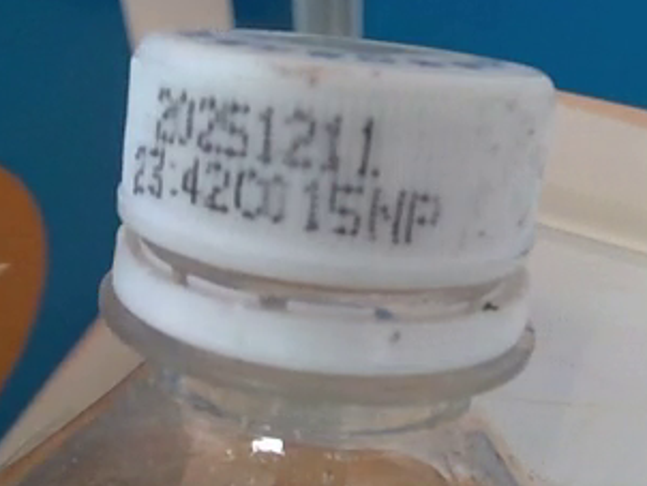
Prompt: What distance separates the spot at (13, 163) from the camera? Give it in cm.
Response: ~40.1 centimetres

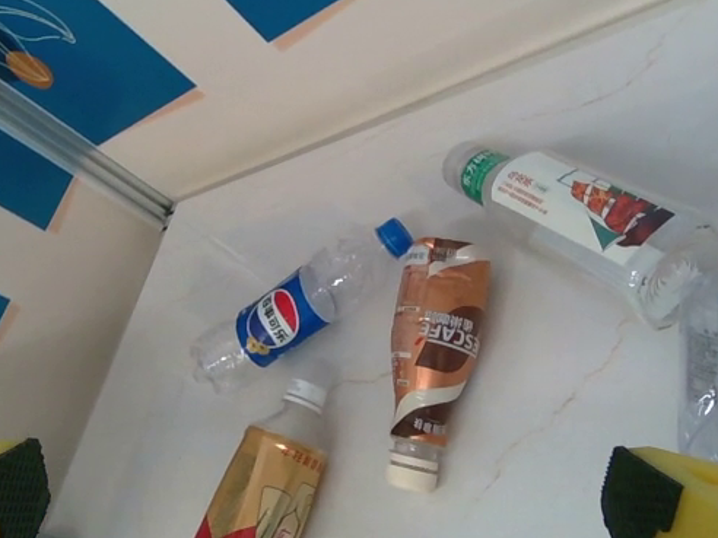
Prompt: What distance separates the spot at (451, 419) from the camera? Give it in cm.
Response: ~39.2 centimetres

